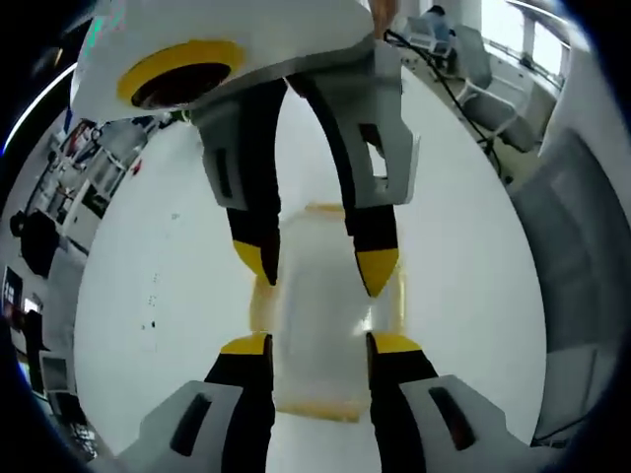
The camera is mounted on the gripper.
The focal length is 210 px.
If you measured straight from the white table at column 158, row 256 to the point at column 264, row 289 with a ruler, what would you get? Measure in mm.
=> Around 243mm, point to point.
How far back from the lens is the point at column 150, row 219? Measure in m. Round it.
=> 0.36m from the camera.
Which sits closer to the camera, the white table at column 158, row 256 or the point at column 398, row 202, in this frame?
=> The point at column 398, row 202 is closest.
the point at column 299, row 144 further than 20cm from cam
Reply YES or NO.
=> YES
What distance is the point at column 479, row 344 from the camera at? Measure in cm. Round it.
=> Approximately 16cm.
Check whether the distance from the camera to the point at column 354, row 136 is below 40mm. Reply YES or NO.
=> NO
